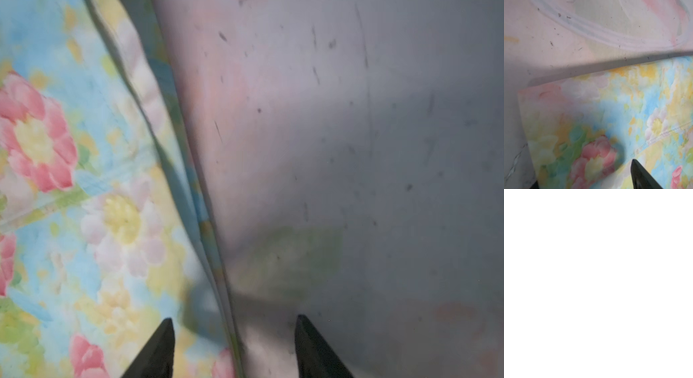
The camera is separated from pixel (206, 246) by 4.0 inches.
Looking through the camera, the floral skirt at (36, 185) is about 4.2 inches away.
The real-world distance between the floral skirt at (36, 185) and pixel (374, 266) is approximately 6.4 inches.
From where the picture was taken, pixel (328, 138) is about 3.6 inches away.
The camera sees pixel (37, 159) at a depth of 4.1 inches.
